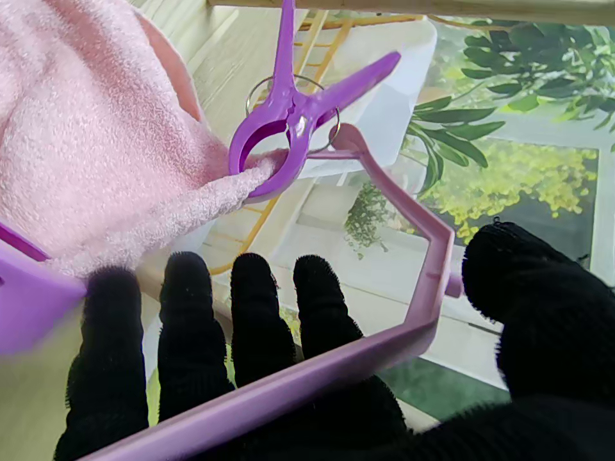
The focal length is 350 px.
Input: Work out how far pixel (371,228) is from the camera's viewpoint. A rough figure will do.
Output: 432 mm.
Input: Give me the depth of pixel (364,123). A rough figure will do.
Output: 525 mm.
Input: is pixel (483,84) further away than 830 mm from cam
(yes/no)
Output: No.
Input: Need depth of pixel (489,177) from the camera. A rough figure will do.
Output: 428 mm.
